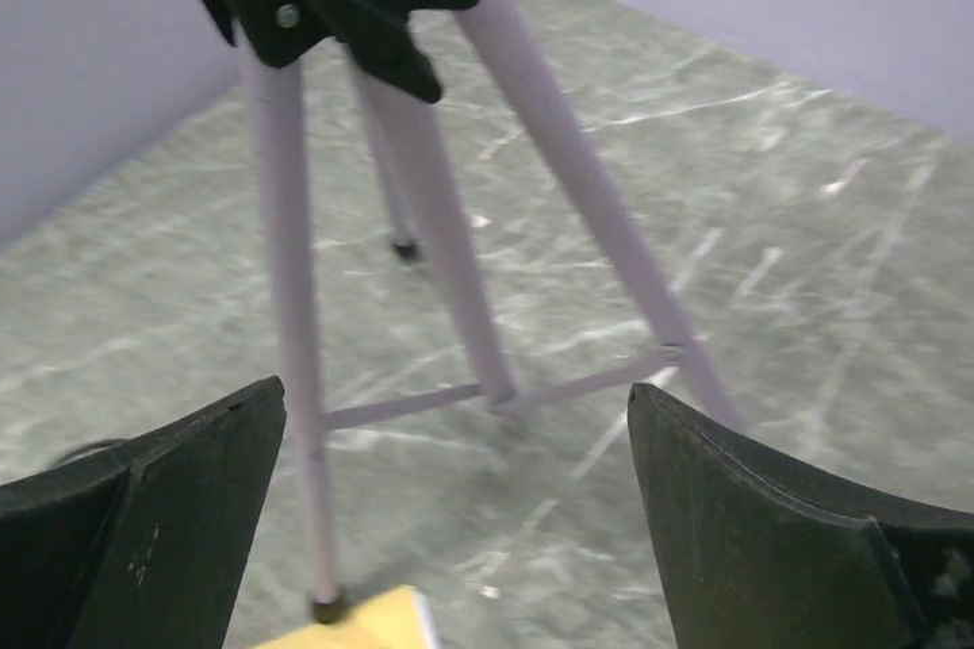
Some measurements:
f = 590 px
Left or right: which way must the jaws travel to line up with the tripod leg seen at column 403, row 115? Reply in plain English.
=> Left, judging by the image.
The tripod leg seen at column 403, row 115 — how far ahead of the fingertips along the approach axis? Round it. Reply in plain English.
=> The tripod leg seen at column 403, row 115: 7 centimeters.
